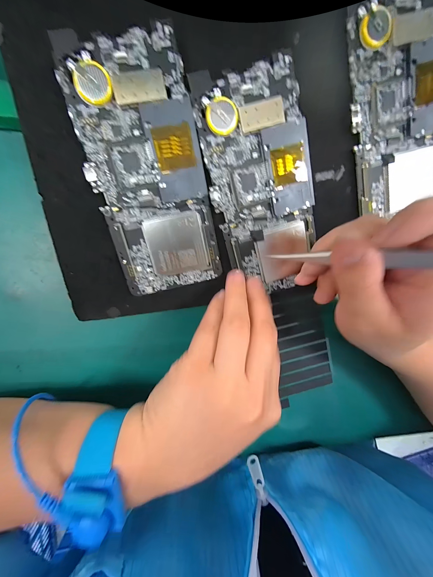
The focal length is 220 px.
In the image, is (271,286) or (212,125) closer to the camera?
(212,125)

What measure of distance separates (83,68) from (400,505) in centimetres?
35.4

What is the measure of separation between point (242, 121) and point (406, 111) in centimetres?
12.4

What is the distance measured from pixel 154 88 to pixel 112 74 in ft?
0.078

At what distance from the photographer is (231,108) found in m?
0.140

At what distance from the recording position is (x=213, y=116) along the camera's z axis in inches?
5.51

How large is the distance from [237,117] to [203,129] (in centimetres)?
2.3

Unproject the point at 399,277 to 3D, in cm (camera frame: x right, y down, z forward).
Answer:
(10.3, -0.6, 12.3)

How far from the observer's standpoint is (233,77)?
137 millimetres

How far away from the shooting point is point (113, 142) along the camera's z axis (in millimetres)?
139

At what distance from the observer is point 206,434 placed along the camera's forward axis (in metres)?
0.122

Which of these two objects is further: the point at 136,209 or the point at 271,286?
the point at 271,286

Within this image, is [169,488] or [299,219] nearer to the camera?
[169,488]

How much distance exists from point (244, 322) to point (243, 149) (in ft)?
0.387

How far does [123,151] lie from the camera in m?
0.141

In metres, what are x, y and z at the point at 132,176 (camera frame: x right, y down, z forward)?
(-0.056, -0.075, 0.146)

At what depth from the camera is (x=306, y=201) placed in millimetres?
165

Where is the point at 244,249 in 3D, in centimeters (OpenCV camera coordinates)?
(2.2, -3.1, 17.4)

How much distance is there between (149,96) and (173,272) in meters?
0.110

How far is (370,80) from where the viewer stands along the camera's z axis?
152 millimetres

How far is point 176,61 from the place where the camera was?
0.131 metres
